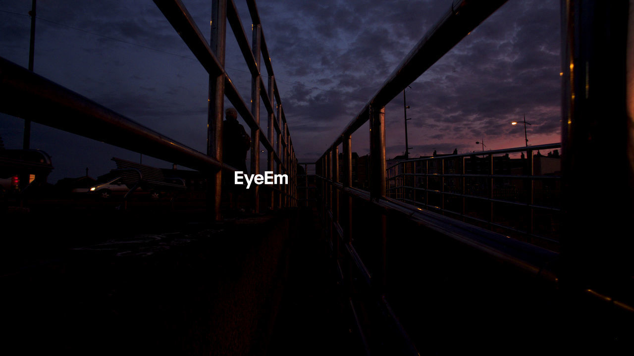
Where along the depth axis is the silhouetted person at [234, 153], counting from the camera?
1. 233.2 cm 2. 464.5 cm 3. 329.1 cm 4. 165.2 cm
2
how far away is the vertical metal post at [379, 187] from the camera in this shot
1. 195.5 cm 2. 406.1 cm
1
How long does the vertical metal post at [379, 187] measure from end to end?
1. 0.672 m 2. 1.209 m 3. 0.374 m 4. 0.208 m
2
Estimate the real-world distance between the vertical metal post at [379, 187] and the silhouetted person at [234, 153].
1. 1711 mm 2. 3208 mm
2
